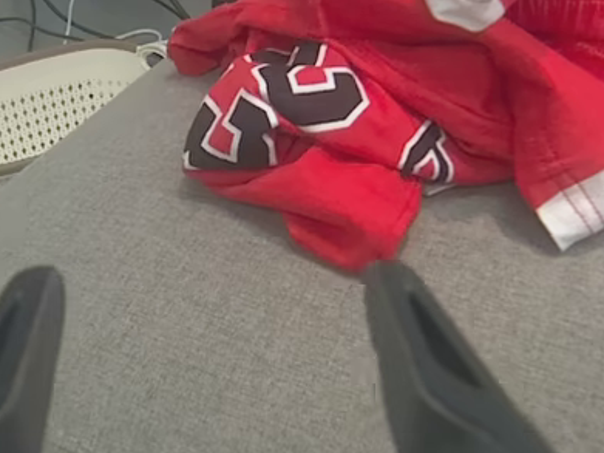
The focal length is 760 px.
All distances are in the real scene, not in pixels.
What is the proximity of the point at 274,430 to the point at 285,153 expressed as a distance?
103 millimetres

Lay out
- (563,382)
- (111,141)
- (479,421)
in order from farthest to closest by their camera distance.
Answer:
1. (111,141)
2. (563,382)
3. (479,421)

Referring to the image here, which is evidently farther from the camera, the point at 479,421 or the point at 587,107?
the point at 587,107

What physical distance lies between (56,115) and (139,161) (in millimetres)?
677

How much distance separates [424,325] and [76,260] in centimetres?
22.4

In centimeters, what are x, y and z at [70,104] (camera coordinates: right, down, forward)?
(-30.3, -16.0, 96.7)

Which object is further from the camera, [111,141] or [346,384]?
[111,141]

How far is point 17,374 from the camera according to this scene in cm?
8.1

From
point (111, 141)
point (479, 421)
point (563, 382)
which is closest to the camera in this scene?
point (479, 421)

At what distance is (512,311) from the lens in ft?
0.846

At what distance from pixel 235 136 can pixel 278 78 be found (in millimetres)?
26

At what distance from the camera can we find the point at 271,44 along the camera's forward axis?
0.326 meters

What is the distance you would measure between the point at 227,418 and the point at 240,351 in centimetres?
2.4

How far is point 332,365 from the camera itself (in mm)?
247

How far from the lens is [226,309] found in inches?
10.47

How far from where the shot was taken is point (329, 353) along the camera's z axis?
251 millimetres

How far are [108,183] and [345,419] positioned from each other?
0.157 m

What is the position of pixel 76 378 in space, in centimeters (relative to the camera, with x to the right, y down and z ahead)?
(-7.8, 5.2, 25.5)

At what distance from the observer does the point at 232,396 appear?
243 mm

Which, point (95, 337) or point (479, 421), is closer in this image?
point (479, 421)

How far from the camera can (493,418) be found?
0.079 m

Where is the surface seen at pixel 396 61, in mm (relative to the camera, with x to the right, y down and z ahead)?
(34, -61, 287)

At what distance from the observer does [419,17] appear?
27.5 cm
